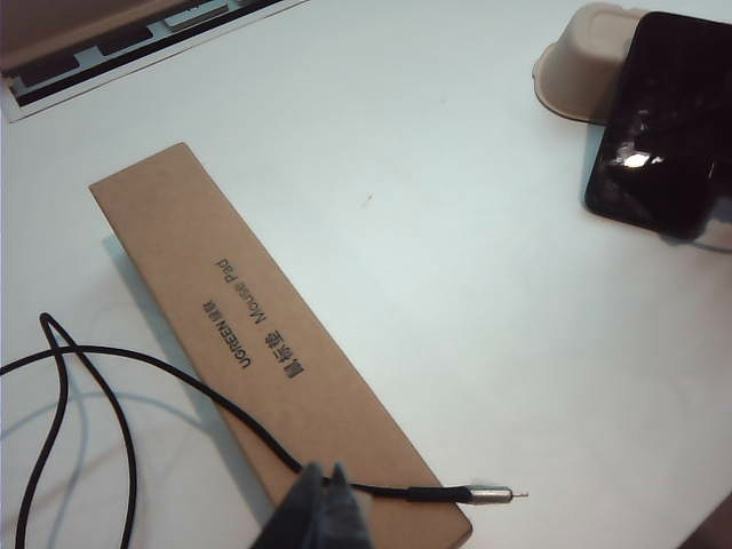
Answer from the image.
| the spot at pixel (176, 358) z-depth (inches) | 13 |
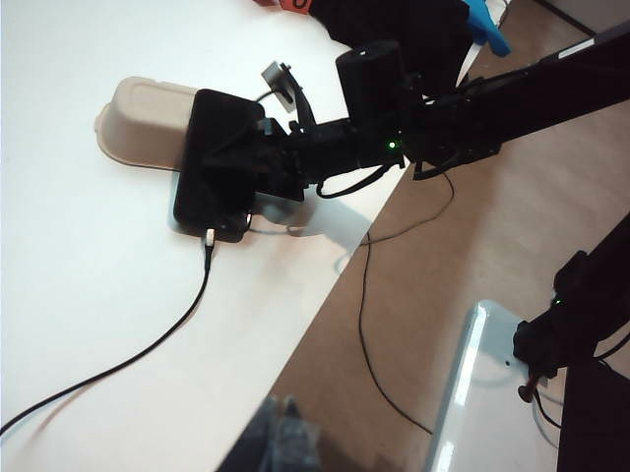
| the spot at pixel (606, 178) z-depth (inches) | 110 |
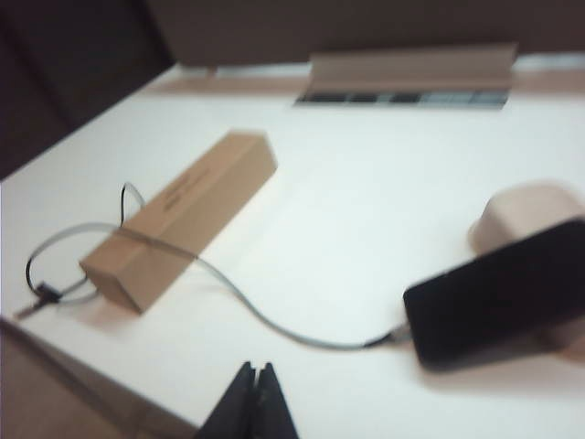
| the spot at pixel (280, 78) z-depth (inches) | 36 |
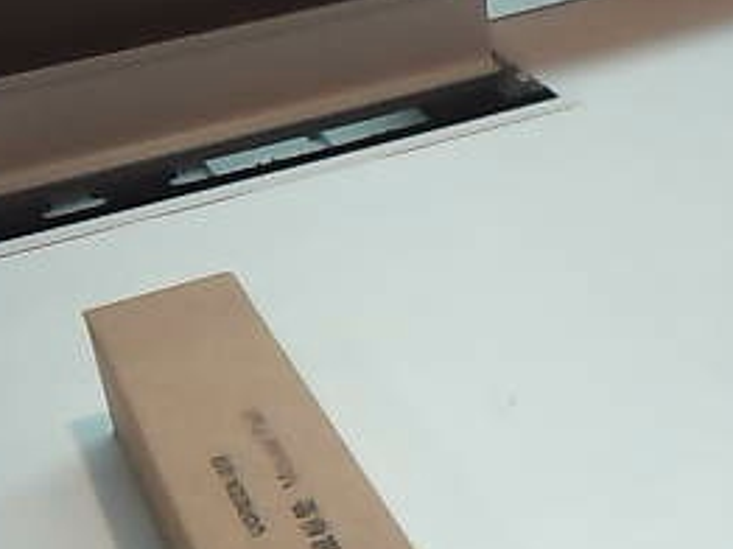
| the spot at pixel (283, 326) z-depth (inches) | 25 |
